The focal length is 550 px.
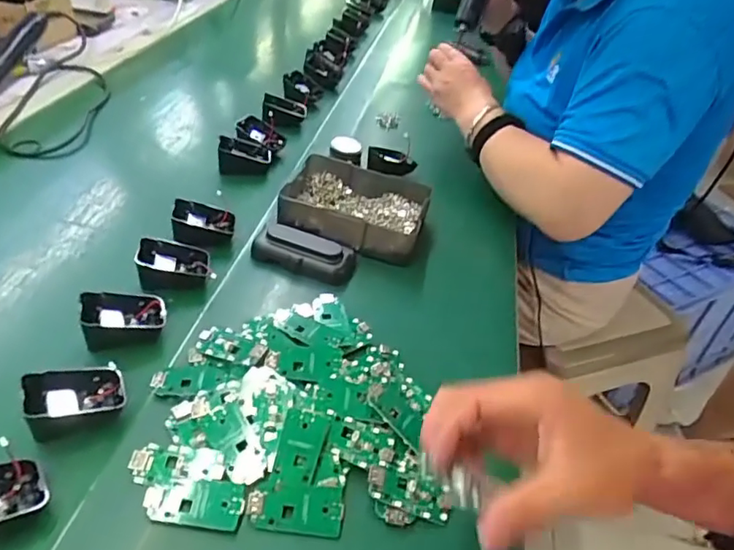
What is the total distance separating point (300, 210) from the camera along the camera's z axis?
0.604 metres

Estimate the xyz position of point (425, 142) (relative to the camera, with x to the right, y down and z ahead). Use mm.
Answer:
(118, -269, 1122)

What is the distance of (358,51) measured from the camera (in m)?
1.178

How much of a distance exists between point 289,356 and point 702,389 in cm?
146.6

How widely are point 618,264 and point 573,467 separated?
59.4 cm

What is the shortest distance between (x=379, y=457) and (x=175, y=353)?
0.745 feet

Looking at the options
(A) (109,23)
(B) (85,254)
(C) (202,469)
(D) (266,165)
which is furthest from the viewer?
(A) (109,23)

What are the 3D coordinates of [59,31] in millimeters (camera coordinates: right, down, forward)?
(-564, -447, 988)

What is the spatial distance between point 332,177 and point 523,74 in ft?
1.111

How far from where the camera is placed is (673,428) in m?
1.306

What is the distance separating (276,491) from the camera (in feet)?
1.250

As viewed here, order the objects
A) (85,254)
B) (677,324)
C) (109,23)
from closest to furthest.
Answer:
(85,254), (677,324), (109,23)

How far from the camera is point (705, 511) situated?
13.16 inches

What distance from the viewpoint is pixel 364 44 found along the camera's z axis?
4.006 feet

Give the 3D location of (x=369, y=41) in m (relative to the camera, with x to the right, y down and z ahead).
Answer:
(0.006, -0.526, 1.241)

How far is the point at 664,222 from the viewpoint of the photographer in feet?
2.530

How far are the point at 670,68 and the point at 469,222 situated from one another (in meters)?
0.265

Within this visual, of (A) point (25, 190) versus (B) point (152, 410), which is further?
(A) point (25, 190)

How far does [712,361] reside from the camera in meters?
1.509

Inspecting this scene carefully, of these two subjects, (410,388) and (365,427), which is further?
(410,388)

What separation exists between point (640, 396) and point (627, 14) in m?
0.664

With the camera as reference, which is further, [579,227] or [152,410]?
[579,227]

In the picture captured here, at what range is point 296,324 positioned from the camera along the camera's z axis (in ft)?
1.639
